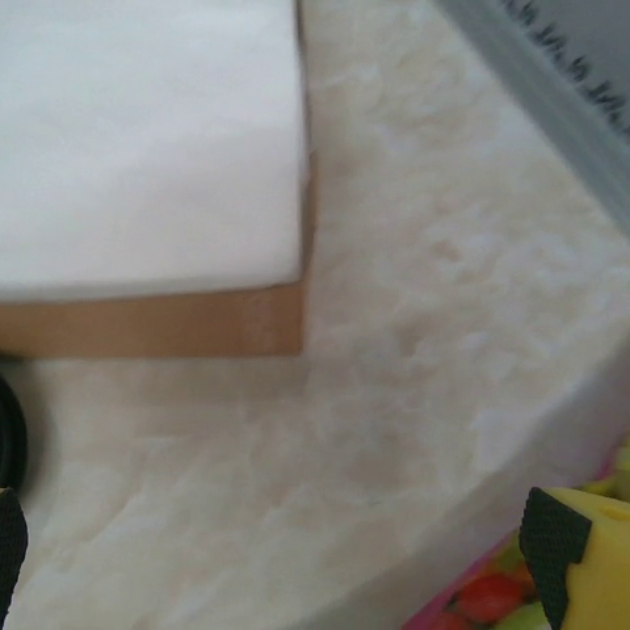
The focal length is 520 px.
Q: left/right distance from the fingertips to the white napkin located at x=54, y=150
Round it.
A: Left by 4 inches
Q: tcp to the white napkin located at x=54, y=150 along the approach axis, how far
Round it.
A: 6 inches
